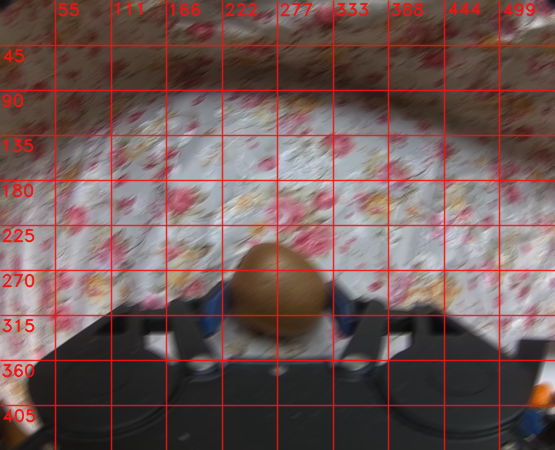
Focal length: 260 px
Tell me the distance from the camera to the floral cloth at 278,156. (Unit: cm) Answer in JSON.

{"value_cm": 20.2}

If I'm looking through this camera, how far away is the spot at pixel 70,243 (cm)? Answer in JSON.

{"value_cm": 17.5}

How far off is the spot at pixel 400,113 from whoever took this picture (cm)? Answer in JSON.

{"value_cm": 22.5}

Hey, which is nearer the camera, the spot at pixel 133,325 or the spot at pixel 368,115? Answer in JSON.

{"value": "spot at pixel 133,325"}

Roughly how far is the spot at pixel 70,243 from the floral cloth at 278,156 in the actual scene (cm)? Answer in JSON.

{"value_cm": 20.1}

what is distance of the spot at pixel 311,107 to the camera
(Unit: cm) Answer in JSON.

{"value_cm": 22.1}

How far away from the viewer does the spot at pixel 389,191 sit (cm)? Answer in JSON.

{"value_cm": 19.8}

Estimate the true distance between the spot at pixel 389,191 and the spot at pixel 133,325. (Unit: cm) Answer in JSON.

{"value_cm": 19.7}

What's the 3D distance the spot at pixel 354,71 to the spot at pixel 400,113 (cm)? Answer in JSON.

{"value_cm": 6.2}

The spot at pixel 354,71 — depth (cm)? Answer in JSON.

{"value_cm": 21.5}

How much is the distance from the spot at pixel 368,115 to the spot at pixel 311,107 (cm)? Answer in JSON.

{"value_cm": 5.5}

